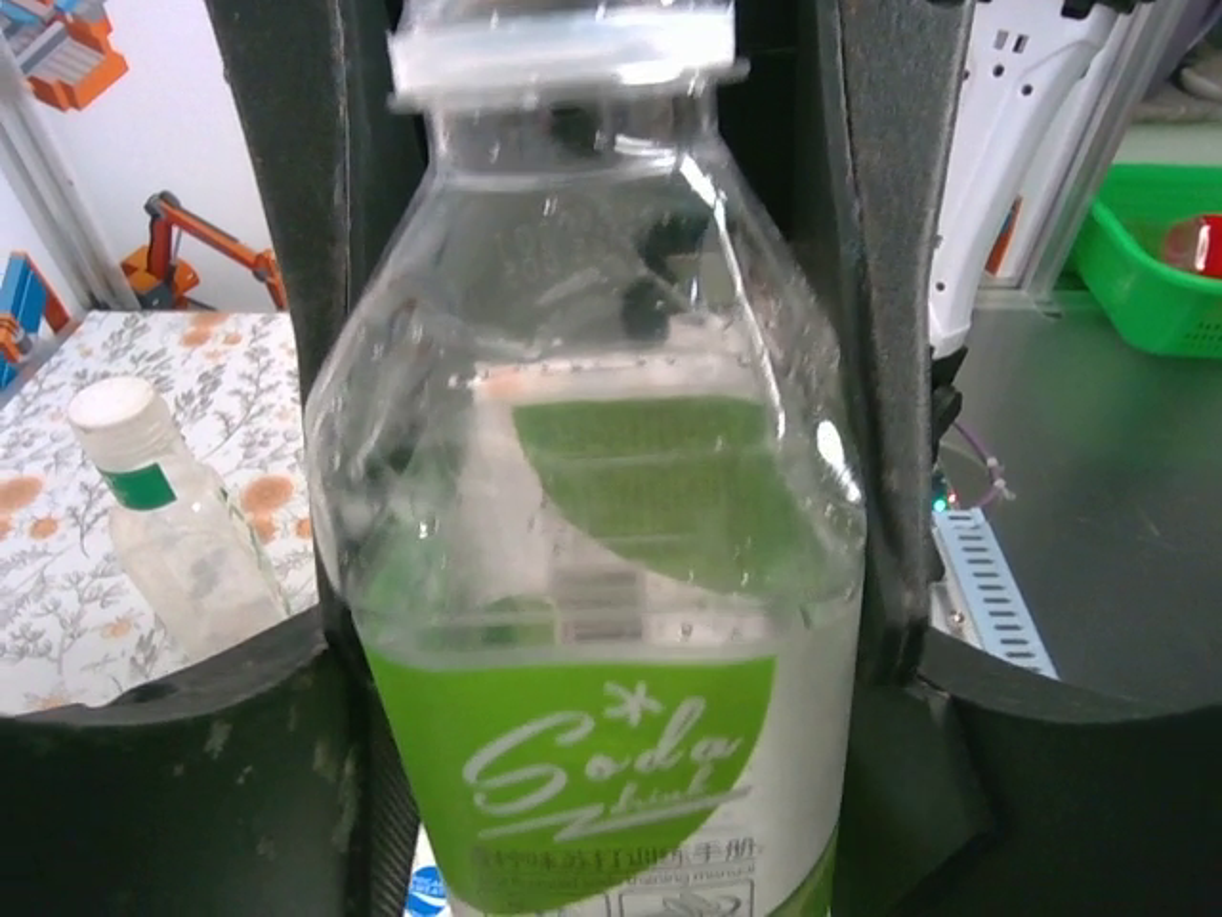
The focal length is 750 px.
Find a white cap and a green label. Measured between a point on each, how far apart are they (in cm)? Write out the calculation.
White cap: at (125, 428), depth ≈ 34.6 cm
Green label: at (562, 778), depth ≈ 7.8 cm
Gap in the image plane ≈ 22.5 cm
Depth gap = 34.6 − 7.8 = 26.8 cm
Distance = √(gap in the image plane² + depth gap²) = √(22.5² + 26.8²) = 35.0 cm
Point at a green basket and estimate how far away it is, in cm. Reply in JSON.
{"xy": [1165, 310], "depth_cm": 66.7}
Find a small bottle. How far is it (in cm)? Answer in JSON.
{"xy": [188, 549], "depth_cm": 39.7}
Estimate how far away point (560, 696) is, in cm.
7.2
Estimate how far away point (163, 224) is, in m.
0.788
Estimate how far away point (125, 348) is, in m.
0.732
